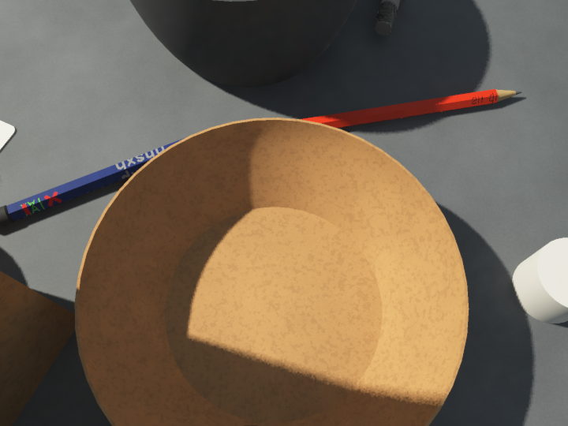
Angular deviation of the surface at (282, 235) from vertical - 90 degrees
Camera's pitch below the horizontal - 66 degrees
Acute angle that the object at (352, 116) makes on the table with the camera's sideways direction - 11 degrees
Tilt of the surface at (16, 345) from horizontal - 90 degrees
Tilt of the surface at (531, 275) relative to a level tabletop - 90 degrees
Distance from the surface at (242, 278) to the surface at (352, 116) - 9.5 centimeters
